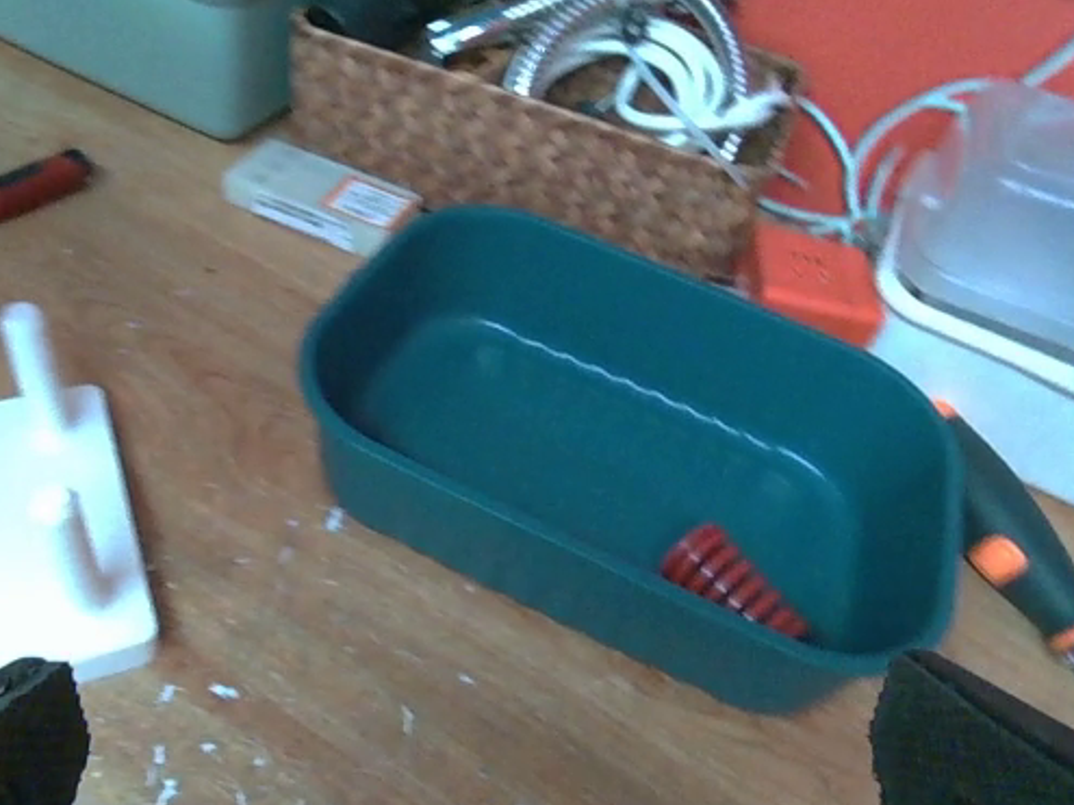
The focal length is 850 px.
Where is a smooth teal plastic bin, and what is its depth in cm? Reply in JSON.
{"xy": [537, 402], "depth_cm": 39.4}
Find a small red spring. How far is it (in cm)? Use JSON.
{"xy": [706, 565], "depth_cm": 31.5}
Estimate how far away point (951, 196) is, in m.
0.37
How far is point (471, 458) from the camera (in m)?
0.37
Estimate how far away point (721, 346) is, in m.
0.38
